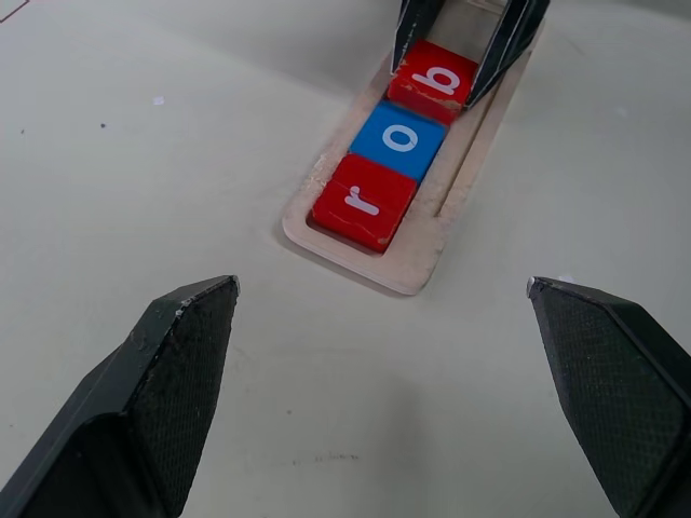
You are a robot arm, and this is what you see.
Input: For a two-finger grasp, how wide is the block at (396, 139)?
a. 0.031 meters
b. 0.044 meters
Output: a.
